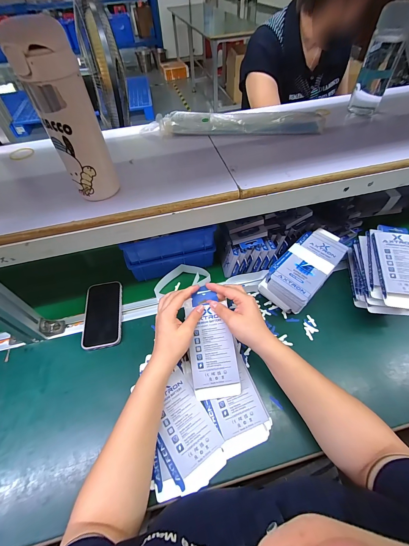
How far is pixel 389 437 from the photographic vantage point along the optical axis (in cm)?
32.1

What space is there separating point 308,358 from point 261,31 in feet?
3.099

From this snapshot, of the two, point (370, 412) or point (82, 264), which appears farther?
point (82, 264)

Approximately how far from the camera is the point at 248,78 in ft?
2.651

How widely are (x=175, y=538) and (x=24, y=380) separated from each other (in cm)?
38.5

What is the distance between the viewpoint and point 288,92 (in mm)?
826

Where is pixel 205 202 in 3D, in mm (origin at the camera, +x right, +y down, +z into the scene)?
(1, -109, 379)

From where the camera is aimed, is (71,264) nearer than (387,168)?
No

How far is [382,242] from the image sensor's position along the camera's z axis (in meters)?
0.472

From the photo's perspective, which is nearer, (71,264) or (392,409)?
(392,409)

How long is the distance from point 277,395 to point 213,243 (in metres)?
0.316

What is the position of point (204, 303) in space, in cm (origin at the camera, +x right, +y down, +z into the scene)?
(0.0, 5.5, 44.2)

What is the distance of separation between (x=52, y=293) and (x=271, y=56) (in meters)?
0.993

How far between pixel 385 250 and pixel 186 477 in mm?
515

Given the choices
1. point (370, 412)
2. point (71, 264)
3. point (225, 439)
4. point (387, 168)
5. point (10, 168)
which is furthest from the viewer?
point (71, 264)

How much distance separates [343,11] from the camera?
663mm

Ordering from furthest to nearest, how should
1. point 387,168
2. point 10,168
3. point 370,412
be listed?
point 10,168, point 387,168, point 370,412

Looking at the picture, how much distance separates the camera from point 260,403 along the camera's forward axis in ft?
1.331

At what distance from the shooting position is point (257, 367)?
0.444 meters

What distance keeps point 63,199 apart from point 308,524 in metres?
0.690

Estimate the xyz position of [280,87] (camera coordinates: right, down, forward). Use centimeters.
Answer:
(25.0, -60.8, 80.1)

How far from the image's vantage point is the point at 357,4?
0.639 meters

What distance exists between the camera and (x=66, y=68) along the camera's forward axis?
0.854 feet
